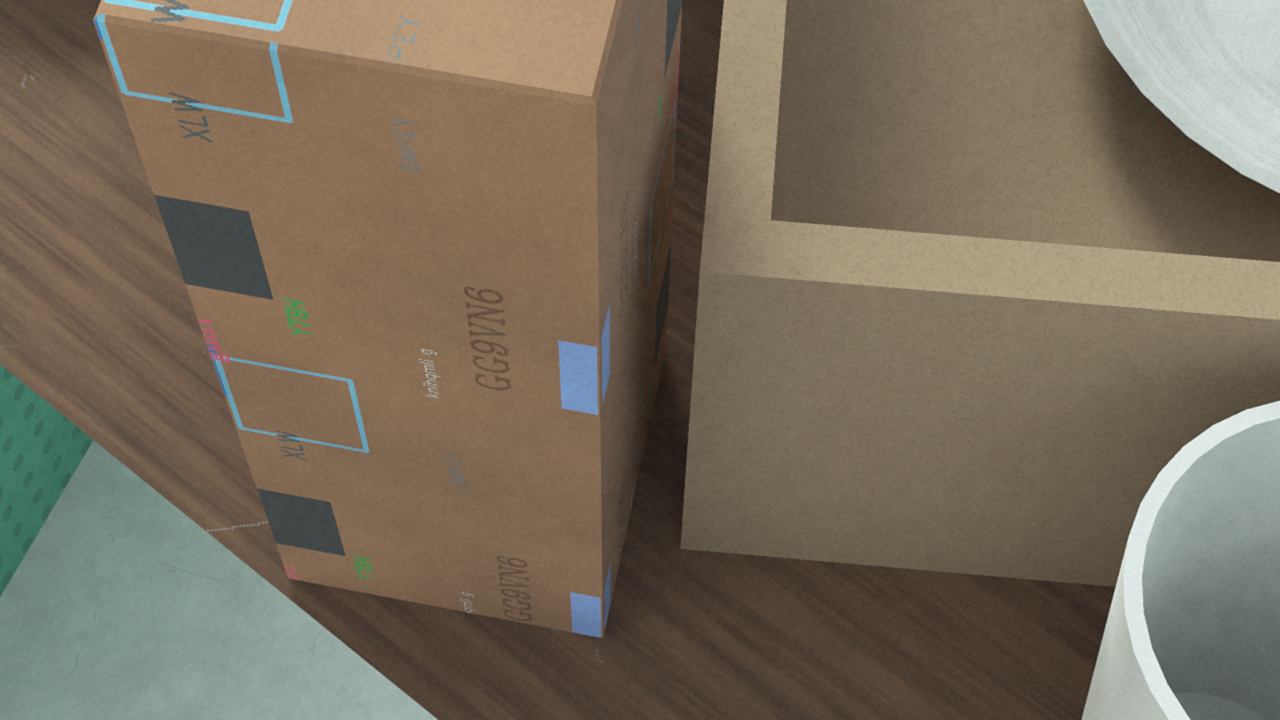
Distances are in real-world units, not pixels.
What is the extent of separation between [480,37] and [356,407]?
4.36 inches

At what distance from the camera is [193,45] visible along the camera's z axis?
293mm

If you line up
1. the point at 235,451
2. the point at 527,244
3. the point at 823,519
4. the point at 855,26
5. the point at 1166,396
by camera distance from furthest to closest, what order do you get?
the point at 855,26
the point at 235,451
the point at 823,519
the point at 1166,396
the point at 527,244

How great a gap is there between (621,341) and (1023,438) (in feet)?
0.28

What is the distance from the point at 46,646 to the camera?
55.97 inches

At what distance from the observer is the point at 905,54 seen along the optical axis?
0.53 meters

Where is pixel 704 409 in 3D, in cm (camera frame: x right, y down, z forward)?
(1.2, 0.9, 41.2)

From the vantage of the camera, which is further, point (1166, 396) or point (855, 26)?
point (855, 26)

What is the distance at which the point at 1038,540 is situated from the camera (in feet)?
1.48

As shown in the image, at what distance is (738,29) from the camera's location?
1.282ft

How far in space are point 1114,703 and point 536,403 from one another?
112 mm

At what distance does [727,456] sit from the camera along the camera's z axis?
42.9 centimetres

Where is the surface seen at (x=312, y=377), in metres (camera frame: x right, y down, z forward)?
(-0.057, 0.003, 0.377)

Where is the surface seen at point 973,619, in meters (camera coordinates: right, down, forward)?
(0.072, 0.056, 0.465)

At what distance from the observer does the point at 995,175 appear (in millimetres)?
516

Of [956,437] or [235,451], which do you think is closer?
[956,437]

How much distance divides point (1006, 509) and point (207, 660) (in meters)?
1.06

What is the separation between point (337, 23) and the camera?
29.1cm

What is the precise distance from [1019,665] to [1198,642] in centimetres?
4.2

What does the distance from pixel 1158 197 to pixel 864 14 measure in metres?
0.09

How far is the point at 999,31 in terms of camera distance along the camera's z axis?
21.10 inches

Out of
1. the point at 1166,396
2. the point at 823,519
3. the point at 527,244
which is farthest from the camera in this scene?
the point at 823,519
